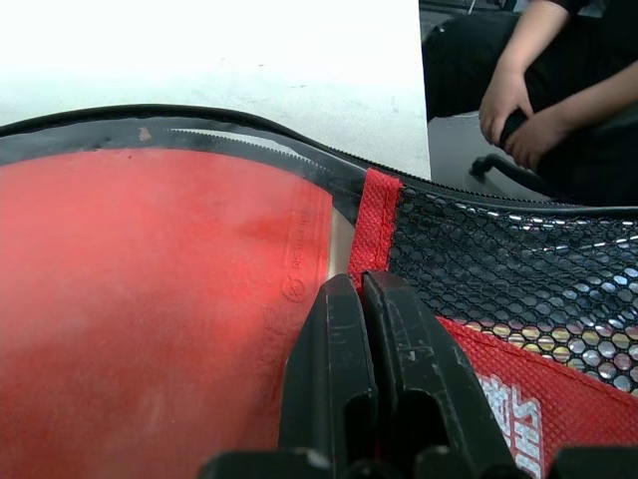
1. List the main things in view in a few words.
Red paddle, zippered mesh case, black gripper, seated person
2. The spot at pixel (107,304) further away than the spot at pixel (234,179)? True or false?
false
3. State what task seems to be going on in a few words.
Handling a zippered paddle case
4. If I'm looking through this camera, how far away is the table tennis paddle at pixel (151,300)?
0.102 m
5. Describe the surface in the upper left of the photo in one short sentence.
It is a plain white surface, like a tabletop.
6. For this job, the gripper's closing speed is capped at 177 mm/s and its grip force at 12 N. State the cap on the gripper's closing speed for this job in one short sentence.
The gripper's closing speed is capped at 177 mm/s.
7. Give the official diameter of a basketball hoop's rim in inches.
18 inches
